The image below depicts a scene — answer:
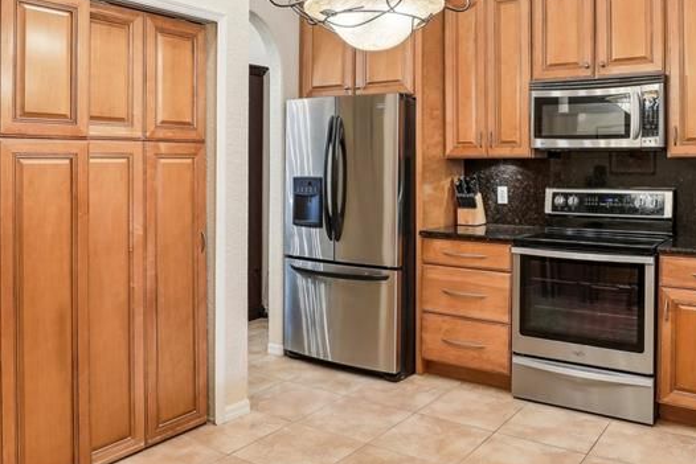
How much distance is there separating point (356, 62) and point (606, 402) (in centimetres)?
246

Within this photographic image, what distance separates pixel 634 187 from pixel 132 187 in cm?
277

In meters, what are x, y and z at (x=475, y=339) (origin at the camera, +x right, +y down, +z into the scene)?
(0.75, 0.61, 3.85)

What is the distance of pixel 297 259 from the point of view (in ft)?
14.0

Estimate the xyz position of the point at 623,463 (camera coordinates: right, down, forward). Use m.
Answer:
(1.20, 0.99, 2.89)

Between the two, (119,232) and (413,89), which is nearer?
(119,232)

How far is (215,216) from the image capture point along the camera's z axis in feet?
10.5

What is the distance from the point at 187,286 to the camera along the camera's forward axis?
124 inches

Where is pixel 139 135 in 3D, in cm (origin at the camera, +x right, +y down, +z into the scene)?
(-91, -43, 287)

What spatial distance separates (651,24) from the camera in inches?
133

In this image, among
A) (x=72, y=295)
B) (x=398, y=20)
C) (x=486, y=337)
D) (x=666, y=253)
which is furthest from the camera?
(x=486, y=337)

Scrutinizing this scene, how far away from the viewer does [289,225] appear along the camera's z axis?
4279mm

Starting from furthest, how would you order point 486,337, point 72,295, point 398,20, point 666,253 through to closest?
point 486,337 > point 666,253 > point 72,295 > point 398,20

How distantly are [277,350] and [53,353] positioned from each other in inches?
82.4

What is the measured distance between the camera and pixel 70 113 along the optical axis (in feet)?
8.33

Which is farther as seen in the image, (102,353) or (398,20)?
(102,353)

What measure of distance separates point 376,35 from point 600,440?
7.13 ft

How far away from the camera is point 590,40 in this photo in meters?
3.56

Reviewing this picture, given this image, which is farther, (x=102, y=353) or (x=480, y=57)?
(x=480, y=57)

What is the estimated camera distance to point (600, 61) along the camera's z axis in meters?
3.54

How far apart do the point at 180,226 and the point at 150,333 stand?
491mm

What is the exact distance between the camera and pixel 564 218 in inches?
157

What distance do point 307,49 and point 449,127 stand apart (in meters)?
1.12
